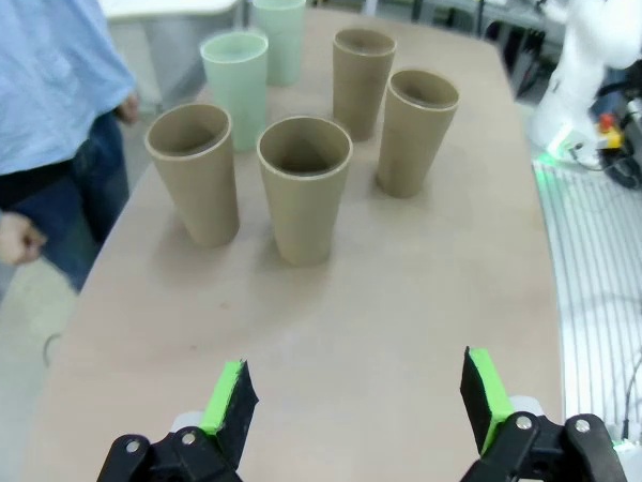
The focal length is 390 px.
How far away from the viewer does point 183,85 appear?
7.514 feet

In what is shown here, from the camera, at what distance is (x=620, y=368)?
521 mm

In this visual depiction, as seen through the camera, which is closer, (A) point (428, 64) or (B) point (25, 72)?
(B) point (25, 72)

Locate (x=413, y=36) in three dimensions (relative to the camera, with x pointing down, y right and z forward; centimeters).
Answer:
(-49.4, 22.5, 83.4)

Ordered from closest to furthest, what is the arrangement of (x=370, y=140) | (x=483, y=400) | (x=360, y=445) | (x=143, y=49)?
1. (x=483, y=400)
2. (x=360, y=445)
3. (x=370, y=140)
4. (x=143, y=49)

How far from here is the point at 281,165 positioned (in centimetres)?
40.3

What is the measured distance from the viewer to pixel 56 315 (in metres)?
1.323

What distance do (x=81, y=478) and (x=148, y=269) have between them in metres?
0.262

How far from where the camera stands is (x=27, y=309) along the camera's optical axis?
4.354ft

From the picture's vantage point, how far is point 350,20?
867 millimetres

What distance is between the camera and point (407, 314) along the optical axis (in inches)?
16.90

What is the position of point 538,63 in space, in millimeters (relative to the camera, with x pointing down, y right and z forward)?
(-964, 1180, 1720)

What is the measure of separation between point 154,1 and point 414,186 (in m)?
1.076

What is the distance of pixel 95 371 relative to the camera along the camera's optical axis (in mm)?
366

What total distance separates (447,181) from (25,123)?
2.151 feet

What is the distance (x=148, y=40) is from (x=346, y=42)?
5.902ft

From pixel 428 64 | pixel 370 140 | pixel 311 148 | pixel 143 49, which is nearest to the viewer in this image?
pixel 311 148

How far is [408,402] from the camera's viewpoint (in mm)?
371

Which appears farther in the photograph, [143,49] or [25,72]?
[143,49]

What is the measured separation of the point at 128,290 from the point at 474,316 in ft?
1.363

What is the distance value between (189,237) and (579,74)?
83.3cm

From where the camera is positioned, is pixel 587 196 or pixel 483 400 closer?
pixel 483 400

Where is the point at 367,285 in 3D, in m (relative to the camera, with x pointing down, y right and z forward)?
(0.052, 0.054, 0.448)
